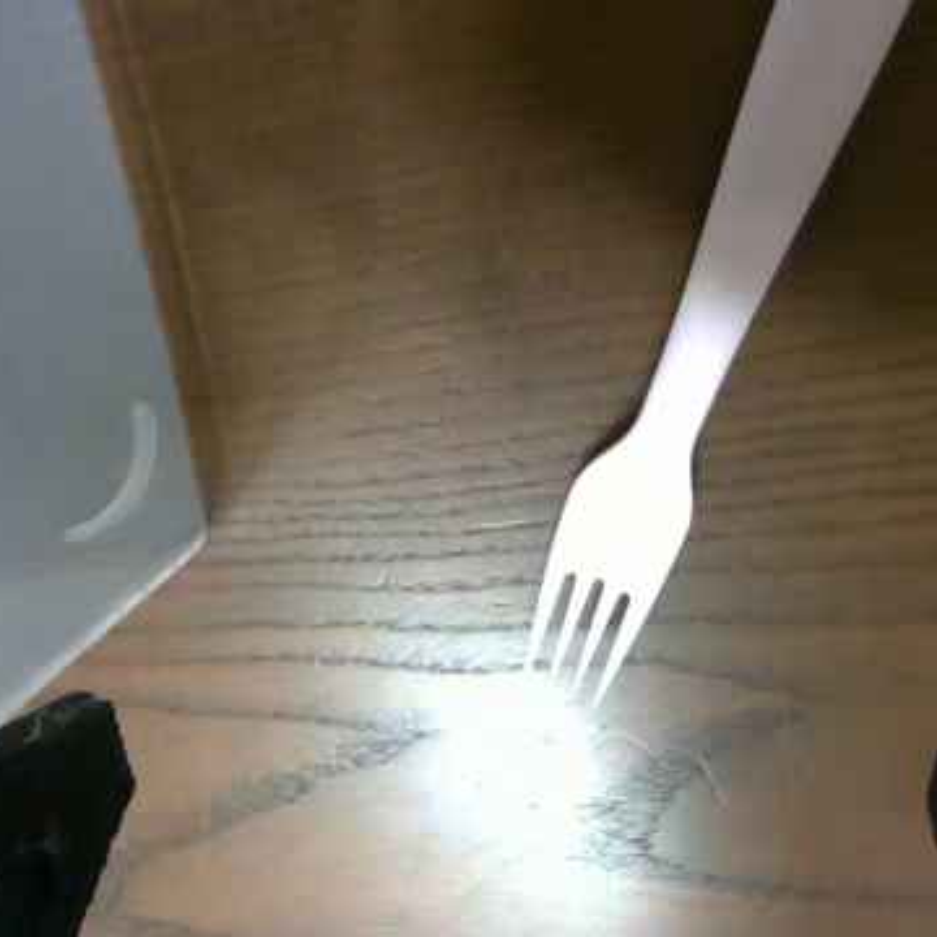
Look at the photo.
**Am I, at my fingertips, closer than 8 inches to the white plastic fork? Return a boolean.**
True

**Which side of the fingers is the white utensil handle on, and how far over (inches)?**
2.2 right

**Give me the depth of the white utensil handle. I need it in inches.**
5.9

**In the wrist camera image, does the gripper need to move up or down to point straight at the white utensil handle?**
up

